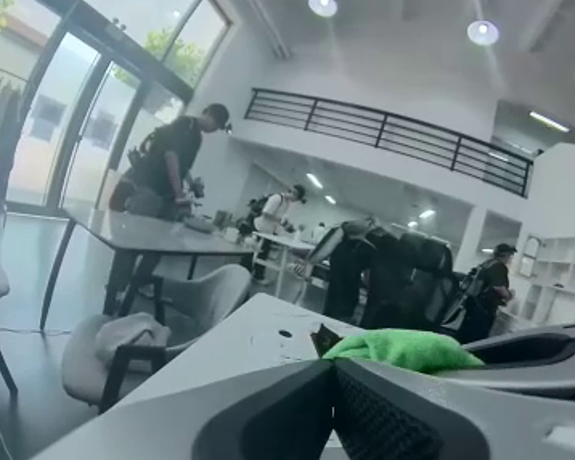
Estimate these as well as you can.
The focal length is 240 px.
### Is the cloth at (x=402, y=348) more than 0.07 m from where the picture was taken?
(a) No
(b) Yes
(b) Yes

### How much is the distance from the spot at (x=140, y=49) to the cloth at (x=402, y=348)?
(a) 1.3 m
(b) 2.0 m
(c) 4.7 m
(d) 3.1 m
(c) 4.7 m

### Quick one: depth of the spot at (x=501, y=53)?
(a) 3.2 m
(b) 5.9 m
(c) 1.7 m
(a) 3.2 m

